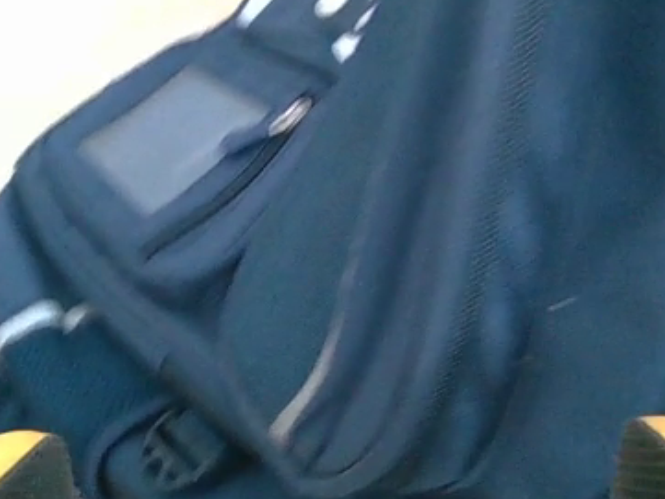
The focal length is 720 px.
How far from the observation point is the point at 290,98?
1.227 ft

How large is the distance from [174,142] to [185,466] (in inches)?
6.77

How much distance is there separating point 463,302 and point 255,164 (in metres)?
0.220

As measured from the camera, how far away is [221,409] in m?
0.260

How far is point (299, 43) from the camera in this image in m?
0.387

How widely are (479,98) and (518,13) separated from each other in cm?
1.8

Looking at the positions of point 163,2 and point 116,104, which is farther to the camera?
point 163,2

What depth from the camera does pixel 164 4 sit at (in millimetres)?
545

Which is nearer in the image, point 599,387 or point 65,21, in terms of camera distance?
point 599,387

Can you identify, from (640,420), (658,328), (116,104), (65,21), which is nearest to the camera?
(640,420)

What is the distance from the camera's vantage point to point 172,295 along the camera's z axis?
0.313 metres

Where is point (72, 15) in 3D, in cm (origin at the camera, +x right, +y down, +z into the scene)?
(-19.6, -17.7, 52.8)

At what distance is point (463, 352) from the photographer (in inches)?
6.01

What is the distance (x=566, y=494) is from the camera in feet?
0.502

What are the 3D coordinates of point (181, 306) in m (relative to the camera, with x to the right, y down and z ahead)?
(-0.064, 0.024, 0.308)

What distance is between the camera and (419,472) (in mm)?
166

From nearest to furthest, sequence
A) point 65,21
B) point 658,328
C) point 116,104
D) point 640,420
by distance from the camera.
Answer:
point 640,420 < point 658,328 < point 116,104 < point 65,21

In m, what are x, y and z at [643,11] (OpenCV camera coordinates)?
(0.060, -0.046, 0.135)

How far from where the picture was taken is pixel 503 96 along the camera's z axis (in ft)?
0.460

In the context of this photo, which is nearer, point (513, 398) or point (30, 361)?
point (513, 398)

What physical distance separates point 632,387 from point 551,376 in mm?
17

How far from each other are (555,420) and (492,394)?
0.045 feet

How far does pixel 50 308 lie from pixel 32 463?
9.69 inches
